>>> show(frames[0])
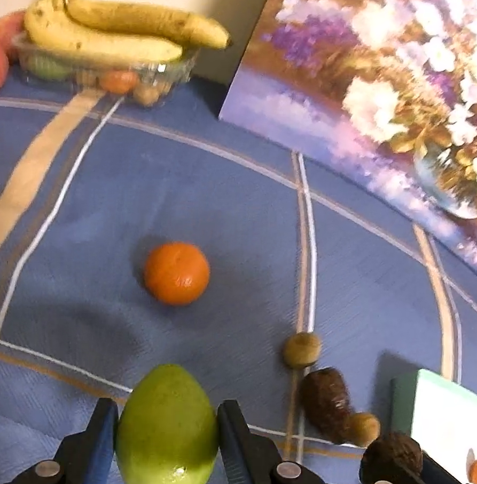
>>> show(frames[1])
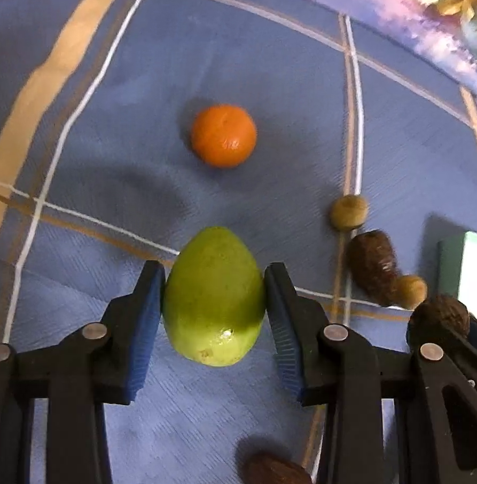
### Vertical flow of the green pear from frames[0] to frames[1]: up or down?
up

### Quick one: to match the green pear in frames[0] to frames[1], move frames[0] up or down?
up

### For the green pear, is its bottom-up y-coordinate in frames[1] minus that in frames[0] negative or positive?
positive

